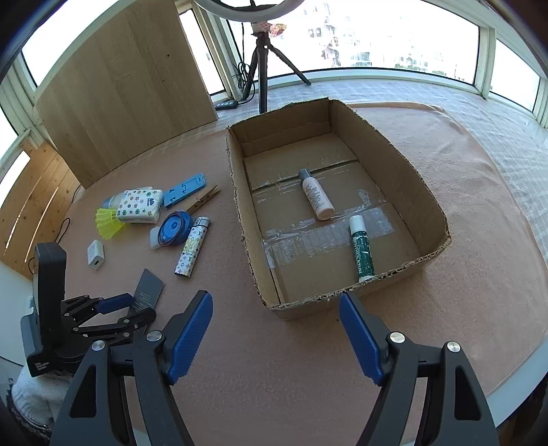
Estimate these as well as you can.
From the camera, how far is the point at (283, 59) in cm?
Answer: 35.1 cm
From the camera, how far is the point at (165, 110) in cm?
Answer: 38.4 cm
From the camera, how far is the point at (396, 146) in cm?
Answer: 26.7 cm
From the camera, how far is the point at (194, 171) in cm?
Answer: 33.5 cm
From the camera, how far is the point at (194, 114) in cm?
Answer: 40.7 cm
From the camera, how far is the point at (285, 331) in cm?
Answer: 18.3 cm
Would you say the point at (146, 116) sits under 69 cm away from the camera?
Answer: yes
